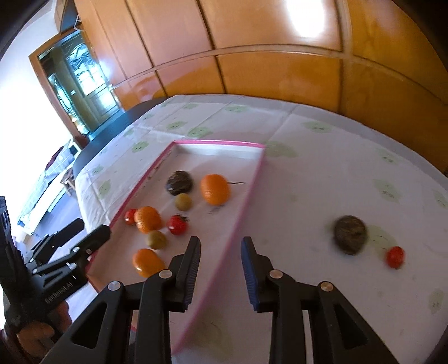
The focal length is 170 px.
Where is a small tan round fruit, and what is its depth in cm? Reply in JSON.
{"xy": [182, 201], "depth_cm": 23.5}
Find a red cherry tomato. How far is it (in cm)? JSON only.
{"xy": [129, 220], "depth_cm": 24.0}
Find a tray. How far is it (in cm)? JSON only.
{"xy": [237, 161], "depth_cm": 28.1}
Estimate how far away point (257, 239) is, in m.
0.198
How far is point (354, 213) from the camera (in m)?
0.181
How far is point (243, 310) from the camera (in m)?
0.152
